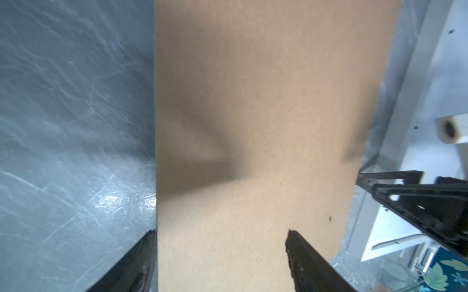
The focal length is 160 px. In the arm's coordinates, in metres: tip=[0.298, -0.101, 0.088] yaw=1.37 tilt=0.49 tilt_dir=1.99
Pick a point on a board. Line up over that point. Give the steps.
Board: at (252, 127)
Where the gripper would land: (203, 207)
Gap right in the image ~ 0.038 m
Gap up in the image ~ 0.059 m
Image right, in the arm's axes = (cos(yaw), sin(yaw)) = (cos(1.37), sin(1.37)) = (0.199, 0.980)
Image up, in the arm's axes = (-sin(yaw), cos(yaw)) = (-0.980, 0.199)
Move = gap right * image right + gap up * image up = 0.038 * (0.199, 0.980) + 0.059 * (-0.980, 0.199) = (-0.050, 0.049) m
New position = tip + move = (0.298, -0.101) + (-0.050, 0.049) = (0.248, -0.052) m
Length of the move = sqrt((-0.050)**2 + 0.049**2) = 0.070 m
Lined up before moving (within 0.02 m)? 0.070 >= 0.02, so no
